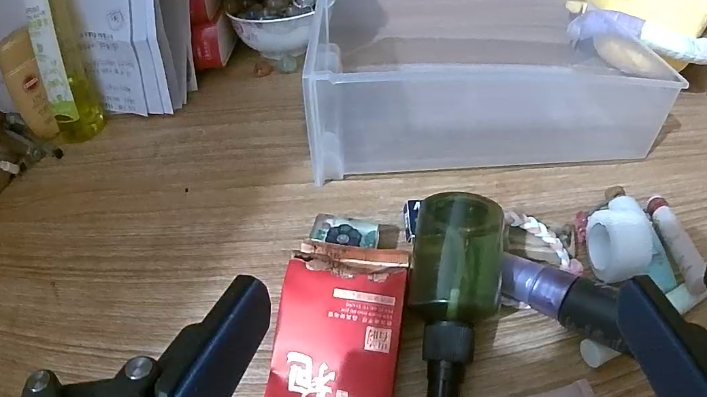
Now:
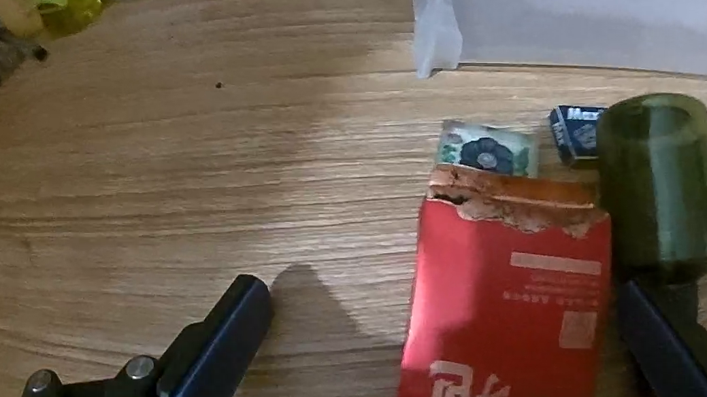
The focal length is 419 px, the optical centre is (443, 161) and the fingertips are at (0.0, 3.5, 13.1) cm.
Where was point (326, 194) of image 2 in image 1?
[248, 261]
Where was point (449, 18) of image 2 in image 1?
[330, 146]
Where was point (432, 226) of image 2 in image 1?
[292, 274]
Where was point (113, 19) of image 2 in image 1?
[113, 135]
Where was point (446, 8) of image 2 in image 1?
[326, 139]
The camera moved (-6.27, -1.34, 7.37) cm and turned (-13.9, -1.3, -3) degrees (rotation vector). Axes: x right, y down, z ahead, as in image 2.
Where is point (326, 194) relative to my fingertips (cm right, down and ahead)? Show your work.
Match in image 1: (248, 261)
Lens distortion: too large to triangulate
Estimated depth ~ 14.1 cm
Right of the camera = (x - centre x) * depth / focal length = (326 - 443) * 14.1 / 419 = -3.9 cm
Down from the camera = (y - centre y) * depth / focal length = (194 - 161) * 14.1 / 419 = 1.1 cm
Offset = (right, down, depth) - fingertips = (-3.9, 1.1, 14.1) - (0.0, 3.5, 13.1) = (-3.9, -2.4, 1.0) cm
Between the fingers? no
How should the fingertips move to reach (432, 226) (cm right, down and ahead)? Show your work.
Match in image 1: (292, 274)
Lens distortion: too large to triangulate
Estimated depth ~ 11.0 cm
Right of the camera = (x - centre x) * depth / focal length = (432 - 443) * 11.0 / 419 = -0.3 cm
Down from the camera = (y - centre y) * depth / focal length = (226 - 161) * 11.0 / 419 = 1.7 cm
Offset = (right, down, depth) - fingertips = (-0.3, 1.7, 11.0) - (0.0, 3.5, 13.1) = (-0.3, -1.8, -2.1) cm
Between the fingers? no
